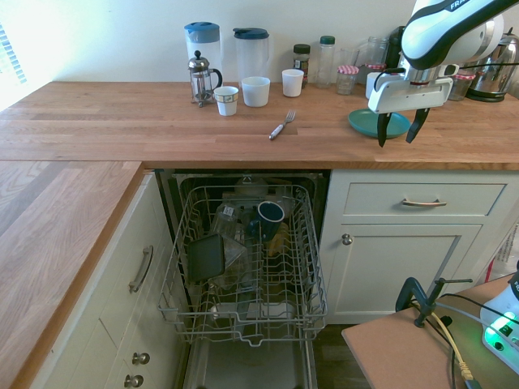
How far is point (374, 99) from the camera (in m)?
0.720
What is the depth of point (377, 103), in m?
0.716
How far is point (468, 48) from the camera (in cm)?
55.5
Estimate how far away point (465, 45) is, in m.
0.548
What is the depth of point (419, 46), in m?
0.550
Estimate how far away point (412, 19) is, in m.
0.561
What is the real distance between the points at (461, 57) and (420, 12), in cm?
10.8
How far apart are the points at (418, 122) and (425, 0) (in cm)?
27.3
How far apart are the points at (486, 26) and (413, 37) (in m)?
0.123
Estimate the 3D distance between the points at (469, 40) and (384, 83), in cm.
17.4
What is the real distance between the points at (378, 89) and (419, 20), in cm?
17.5
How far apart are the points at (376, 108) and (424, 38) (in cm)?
19.6
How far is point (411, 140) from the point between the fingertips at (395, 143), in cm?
4.2
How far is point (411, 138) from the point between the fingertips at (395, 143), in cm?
4.2
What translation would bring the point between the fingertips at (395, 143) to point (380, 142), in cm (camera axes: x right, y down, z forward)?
-4.5, 0.1, -2.1
